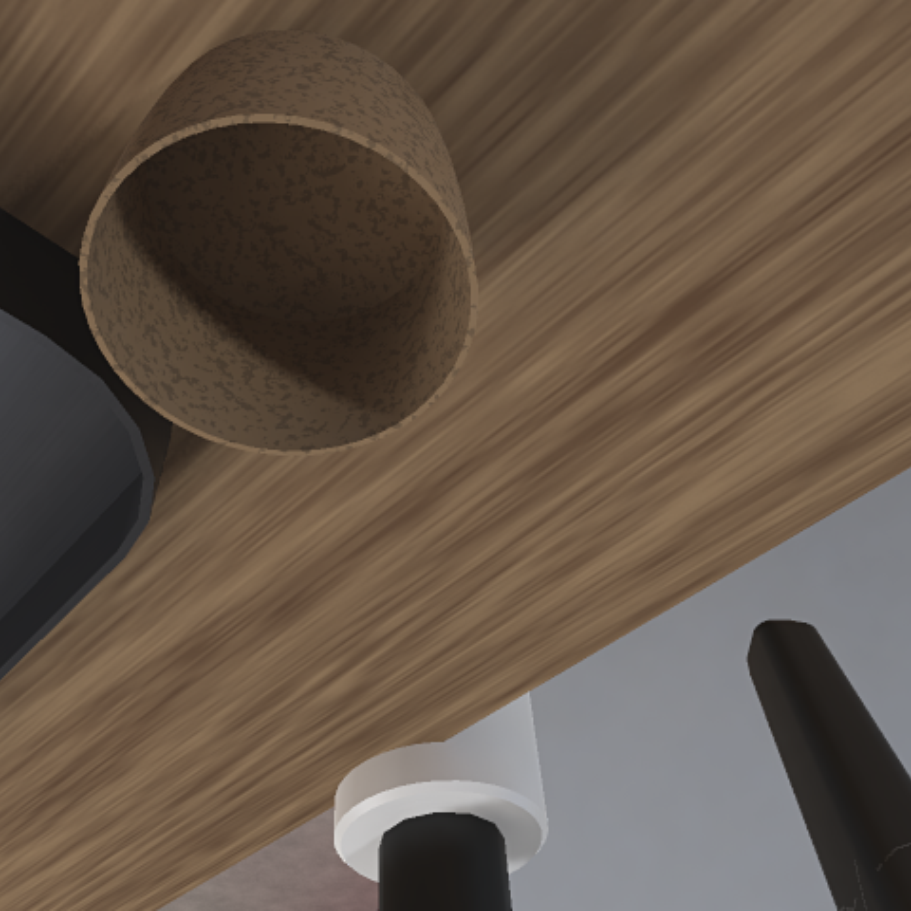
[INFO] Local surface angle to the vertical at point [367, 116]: 0°
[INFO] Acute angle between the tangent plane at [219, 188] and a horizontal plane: 0°
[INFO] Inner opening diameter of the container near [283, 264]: 73 millimetres
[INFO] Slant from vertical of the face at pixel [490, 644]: 90°
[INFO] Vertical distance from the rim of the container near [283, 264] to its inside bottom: 48 millimetres
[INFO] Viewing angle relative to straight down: 41°
